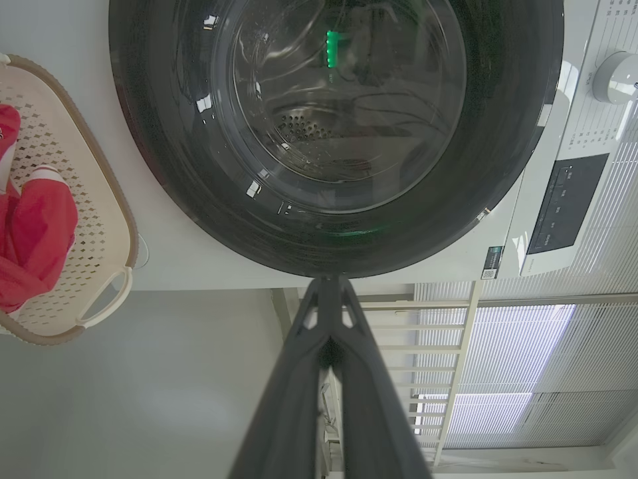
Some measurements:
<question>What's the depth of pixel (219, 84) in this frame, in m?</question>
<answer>0.397 metres, roughly.</answer>
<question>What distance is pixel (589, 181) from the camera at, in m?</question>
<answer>Maybe 0.426 metres.</answer>
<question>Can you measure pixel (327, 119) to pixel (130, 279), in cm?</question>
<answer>Approximately 33.7 centimetres.</answer>
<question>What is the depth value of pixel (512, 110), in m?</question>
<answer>0.338 metres.</answer>
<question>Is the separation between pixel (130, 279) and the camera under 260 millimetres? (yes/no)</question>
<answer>No.</answer>
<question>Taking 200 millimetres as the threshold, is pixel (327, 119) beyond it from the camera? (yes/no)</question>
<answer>Yes.</answer>
